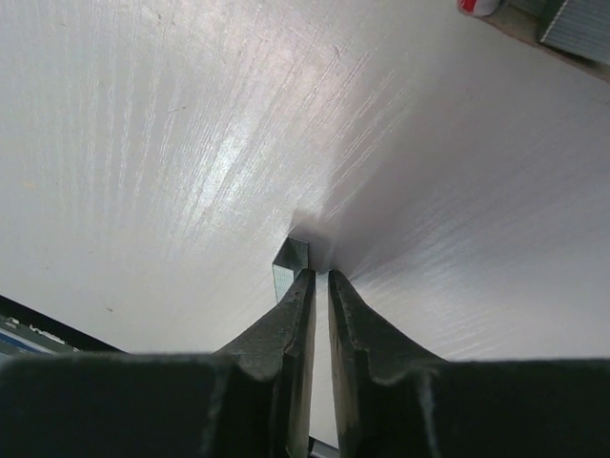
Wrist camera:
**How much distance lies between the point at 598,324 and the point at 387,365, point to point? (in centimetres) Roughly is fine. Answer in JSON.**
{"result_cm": 10}

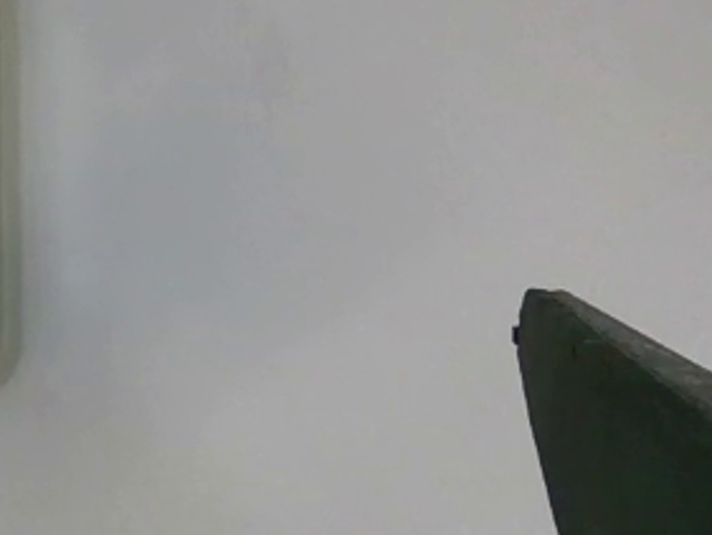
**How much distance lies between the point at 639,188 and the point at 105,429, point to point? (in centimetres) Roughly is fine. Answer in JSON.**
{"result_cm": 14}

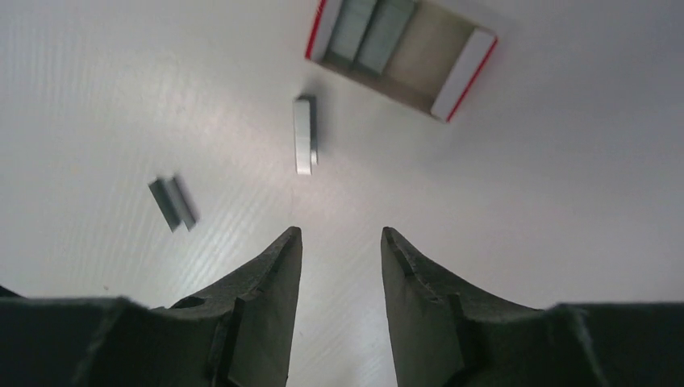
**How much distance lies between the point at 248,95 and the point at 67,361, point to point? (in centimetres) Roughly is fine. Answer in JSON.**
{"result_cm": 15}

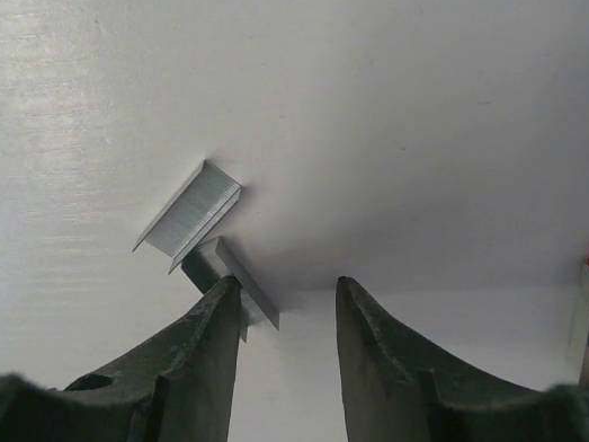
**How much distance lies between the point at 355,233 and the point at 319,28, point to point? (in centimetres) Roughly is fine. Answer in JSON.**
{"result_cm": 6}

